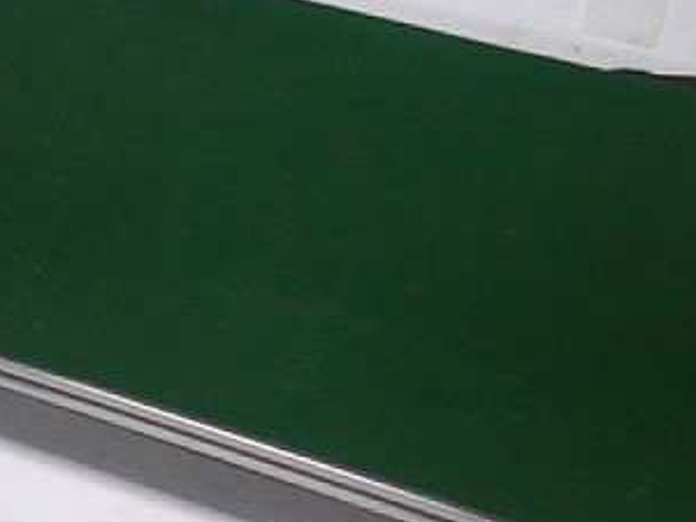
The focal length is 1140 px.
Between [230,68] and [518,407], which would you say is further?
[230,68]

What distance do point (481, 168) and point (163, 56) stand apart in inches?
4.22

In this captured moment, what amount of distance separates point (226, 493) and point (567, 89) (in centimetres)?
16.0

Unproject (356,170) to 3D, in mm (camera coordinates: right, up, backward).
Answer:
(2, 27, -335)

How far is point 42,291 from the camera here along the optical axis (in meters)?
0.317

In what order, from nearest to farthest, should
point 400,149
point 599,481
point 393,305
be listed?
point 599,481 < point 393,305 < point 400,149

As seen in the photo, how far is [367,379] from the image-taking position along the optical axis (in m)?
0.301

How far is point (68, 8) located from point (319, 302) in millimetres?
139

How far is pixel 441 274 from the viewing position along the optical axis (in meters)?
0.317

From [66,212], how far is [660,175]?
171mm

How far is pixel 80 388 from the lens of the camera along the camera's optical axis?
0.303 meters

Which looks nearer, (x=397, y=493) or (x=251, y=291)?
(x=397, y=493)

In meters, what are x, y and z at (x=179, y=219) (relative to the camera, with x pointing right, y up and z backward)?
(-0.049, 0.012, -0.328)

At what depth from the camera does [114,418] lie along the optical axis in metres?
0.310

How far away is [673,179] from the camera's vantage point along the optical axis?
1.082 ft

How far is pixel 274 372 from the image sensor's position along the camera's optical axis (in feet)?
0.992

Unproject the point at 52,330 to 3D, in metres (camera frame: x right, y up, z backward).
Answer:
(-0.081, -0.019, -0.310)

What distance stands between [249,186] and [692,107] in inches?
5.22

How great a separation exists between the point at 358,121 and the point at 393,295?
6.1 cm

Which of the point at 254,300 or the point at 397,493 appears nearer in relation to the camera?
the point at 397,493

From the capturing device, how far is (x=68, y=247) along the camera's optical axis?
32.4 centimetres

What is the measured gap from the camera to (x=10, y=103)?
35.2cm

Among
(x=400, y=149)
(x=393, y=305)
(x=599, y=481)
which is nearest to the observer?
(x=599, y=481)
